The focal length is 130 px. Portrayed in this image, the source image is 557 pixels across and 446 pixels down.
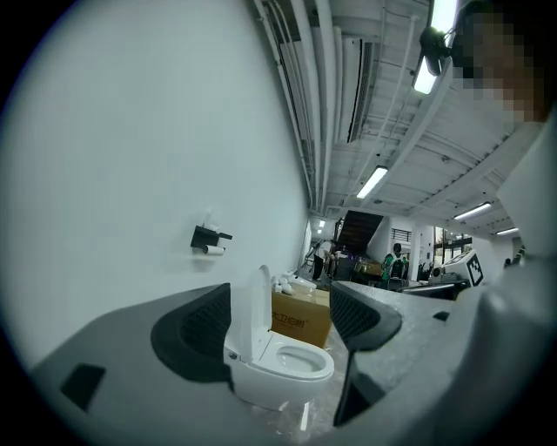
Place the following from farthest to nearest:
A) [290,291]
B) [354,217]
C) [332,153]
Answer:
1. [354,217]
2. [332,153]
3. [290,291]

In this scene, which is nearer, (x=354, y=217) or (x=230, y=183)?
(x=230, y=183)

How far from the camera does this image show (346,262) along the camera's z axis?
11.640ft

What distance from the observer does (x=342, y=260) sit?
362.4cm

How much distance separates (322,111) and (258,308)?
1920 mm

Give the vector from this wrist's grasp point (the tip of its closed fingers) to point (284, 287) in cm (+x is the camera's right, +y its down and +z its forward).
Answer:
(3.7, 61.7, 114.8)

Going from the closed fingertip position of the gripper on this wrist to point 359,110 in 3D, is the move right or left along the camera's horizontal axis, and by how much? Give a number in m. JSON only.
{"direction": "right", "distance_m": 0.853}

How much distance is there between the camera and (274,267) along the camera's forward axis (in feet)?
5.864

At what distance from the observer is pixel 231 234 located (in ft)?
2.593

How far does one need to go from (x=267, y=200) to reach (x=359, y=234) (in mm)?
4344

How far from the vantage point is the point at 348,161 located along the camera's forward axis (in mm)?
2170

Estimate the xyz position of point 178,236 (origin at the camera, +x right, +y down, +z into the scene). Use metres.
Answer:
(-0.403, 0.060, 0.448)

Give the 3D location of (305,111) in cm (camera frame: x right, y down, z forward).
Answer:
(28.8, -125.7, 122.0)

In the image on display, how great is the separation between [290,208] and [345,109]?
1.524 metres

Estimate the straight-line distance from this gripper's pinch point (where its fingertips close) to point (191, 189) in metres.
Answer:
0.548

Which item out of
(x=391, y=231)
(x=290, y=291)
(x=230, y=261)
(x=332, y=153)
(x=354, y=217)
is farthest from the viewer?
(x=354, y=217)

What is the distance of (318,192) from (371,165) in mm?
1311

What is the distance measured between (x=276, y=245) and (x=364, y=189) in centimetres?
210.6

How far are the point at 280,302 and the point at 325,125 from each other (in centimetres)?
200.4

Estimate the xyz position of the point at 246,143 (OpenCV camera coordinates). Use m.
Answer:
(-0.210, -0.500, 0.753)

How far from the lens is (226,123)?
1.814 ft

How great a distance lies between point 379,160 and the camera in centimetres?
187.0

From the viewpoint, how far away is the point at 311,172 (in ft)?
7.854

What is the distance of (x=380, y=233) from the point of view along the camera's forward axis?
12.435ft

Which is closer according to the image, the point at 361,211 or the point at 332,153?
the point at 332,153

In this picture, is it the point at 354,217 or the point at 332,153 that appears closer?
the point at 332,153

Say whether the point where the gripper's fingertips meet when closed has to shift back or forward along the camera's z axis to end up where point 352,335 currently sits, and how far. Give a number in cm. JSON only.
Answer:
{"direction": "back", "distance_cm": 6.1}
